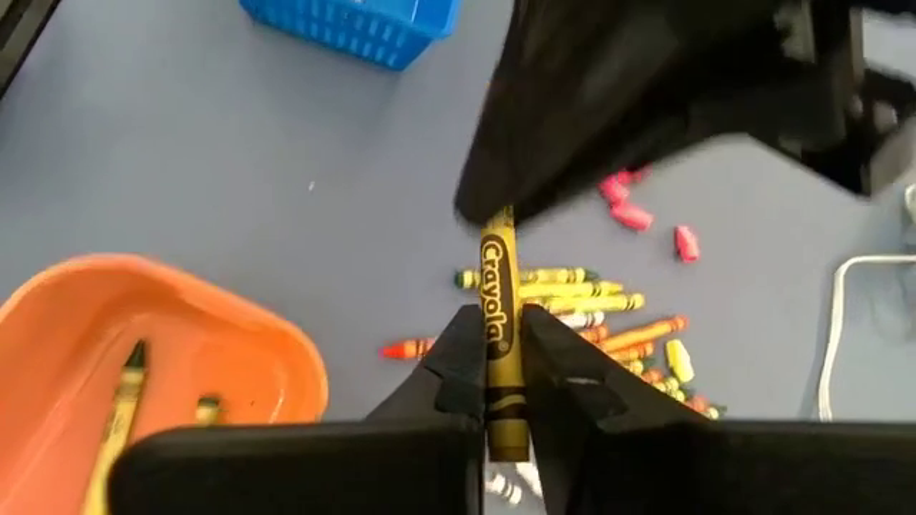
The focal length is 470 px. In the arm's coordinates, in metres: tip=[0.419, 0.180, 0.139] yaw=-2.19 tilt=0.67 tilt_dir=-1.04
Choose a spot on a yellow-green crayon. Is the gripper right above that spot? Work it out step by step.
Yellow-green crayon: pixel (501, 302)
Going straight down, the gripper lands at: (398, 353)
Offset right in the picture ~ -0.004 m
Offset up in the picture ~ 0.006 m
Picture right, in the arm's axes = (cos(yaw), sin(yaw)) = (cos(-2.19), sin(-2.19)) = (-0.580, -0.814)
Picture up, in the arm's axes = (-sin(yaw), cos(yaw)) = (0.814, -0.580)
Move = offset right * picture right + offset up * picture up = -0.004 * (-0.580, -0.814) + 0.006 * (0.814, -0.580) = (0.007, 0.000) m
New position = tip + move = (0.419, 0.180) + (0.007, 0.000) = (0.426, 0.180) m
Distance to move = sqrt(0.007**2 + 0.000**2) = 0.007 m
Lined up (within 0.02 m)? 0.007 < 0.02, so yes
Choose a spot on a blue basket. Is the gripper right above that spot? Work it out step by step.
Blue basket: pixel (382, 30)
Going straight down, the gripper lands at: (398, 353)
Offset right in the picture ~ -0.021 m
Offset up in the picture ~ 0.151 m
Picture right, in the arm's axes = (cos(yaw), sin(yaw)) = (cos(-2.19), sin(-2.19)) = (-0.580, -0.814)
Picture up, in the arm's axes = (-sin(yaw), cos(yaw)) = (0.814, -0.580)
Move = offset right * picture right + offset up * picture up = -0.021 * (-0.580, -0.814) + 0.151 * (0.814, -0.580) = (0.135, -0.070) m
New position = tip + move = (0.419, 0.180) + (0.135, -0.070) = (0.554, 0.110) m
Distance to move = sqrt(0.135**2 + (-0.070)**2) = 0.152 m
Lined up (within 0.02 m)? 0.152 >= 0.02, so no
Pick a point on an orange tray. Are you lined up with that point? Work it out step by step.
Orange tray: pixel (109, 299)
Going straight down, the gripper lands at: (398, 353)
Offset right in the picture ~ -0.121 m
Offset up in the picture ~ 0.018 m
Picture right, in the arm's axes = (cos(yaw), sin(yaw)) = (cos(-2.19), sin(-2.19)) = (-0.580, -0.814)
Picture up, in the arm's axes = (-sin(yaw), cos(yaw)) = (0.814, -0.580)
Move = offset right * picture right + offset up * picture up = -0.121 * (-0.580, -0.814) + 0.018 * (0.814, -0.580) = (0.085, 0.088) m
New position = tip + move = (0.419, 0.180) + (0.085, 0.088) = (0.504, 0.268) m
Distance to move = sqrt(0.085**2 + 0.088**2) = 0.122 m
Lined up (within 0.02 m)? 0.122 >= 0.02, so no
